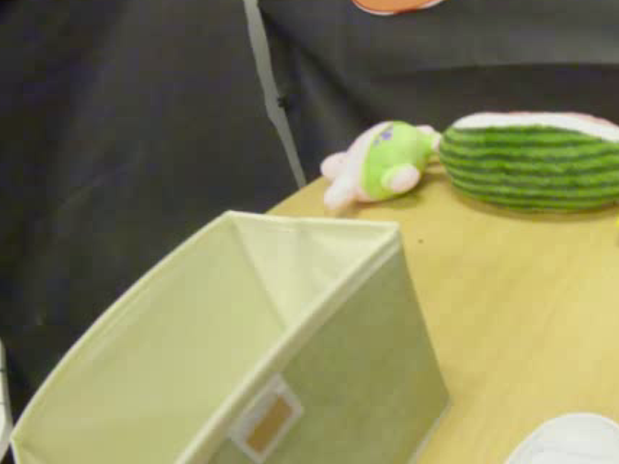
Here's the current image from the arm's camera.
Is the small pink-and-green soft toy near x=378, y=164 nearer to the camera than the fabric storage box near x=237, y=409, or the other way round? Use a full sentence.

The nearer to the camera, of the fabric storage box near x=237, y=409 and the small pink-and-green soft toy near x=378, y=164, is the fabric storage box.

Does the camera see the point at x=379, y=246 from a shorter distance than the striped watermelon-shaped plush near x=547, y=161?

yes

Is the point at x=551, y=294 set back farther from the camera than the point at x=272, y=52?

no

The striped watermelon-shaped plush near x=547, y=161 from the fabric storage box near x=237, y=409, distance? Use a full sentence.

The Euclidean distance from the striped watermelon-shaped plush near x=547, y=161 to the fabric storage box near x=237, y=409 measures 18.0 in.

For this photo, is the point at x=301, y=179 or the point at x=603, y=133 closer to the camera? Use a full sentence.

From the camera's viewpoint, the closer of the point at x=301, y=179 and the point at x=603, y=133 is the point at x=603, y=133.

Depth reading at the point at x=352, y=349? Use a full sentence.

Relative to the camera, the point at x=352, y=349 sits at a depth of 10.0 in.

